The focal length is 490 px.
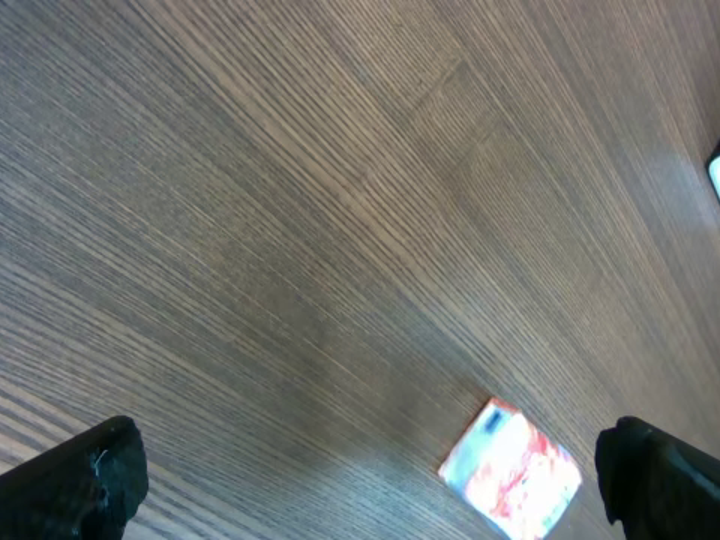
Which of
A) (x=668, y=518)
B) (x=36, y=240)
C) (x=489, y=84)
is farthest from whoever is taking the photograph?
(x=489, y=84)

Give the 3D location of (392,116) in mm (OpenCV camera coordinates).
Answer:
(15, -69, 218)

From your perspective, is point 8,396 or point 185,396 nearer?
point 8,396

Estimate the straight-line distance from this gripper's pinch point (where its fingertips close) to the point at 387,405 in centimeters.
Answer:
15.2

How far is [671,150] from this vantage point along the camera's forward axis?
1.063 ft

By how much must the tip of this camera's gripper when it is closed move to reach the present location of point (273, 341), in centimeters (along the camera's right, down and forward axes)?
(-3.9, -0.4, 11.4)

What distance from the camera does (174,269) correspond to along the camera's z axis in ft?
0.607

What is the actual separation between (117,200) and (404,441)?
17.6 centimetres

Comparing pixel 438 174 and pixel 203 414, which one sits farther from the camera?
pixel 438 174

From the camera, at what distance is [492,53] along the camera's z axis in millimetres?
239

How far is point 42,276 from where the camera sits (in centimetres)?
16.6

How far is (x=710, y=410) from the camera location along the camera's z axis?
41.5 centimetres

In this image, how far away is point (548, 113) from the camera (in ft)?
0.865

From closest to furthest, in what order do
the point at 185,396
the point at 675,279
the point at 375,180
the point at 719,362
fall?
the point at 185,396 < the point at 375,180 < the point at 675,279 < the point at 719,362

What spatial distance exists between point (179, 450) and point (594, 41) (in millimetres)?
300

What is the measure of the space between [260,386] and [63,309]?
0.261 ft

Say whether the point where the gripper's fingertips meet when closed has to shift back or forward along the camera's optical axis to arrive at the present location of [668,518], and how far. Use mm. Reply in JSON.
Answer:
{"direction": "back", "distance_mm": 18}

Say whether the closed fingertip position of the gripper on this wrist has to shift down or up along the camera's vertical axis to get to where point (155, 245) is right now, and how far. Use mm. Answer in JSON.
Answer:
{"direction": "up", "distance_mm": 43}

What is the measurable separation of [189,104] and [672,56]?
307 mm

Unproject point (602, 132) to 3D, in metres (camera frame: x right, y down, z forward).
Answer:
(0.146, -0.083, 0.287)

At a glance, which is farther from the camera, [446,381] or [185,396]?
[446,381]

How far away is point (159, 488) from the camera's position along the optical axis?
0.642ft

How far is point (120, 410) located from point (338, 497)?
11.2 cm

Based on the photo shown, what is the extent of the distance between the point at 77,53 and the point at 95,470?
0.138 meters

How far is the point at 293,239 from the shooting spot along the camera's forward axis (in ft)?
0.674

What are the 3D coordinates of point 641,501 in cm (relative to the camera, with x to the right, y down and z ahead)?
(5.0, 4.1, 8.3)

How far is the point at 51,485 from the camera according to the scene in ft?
0.235
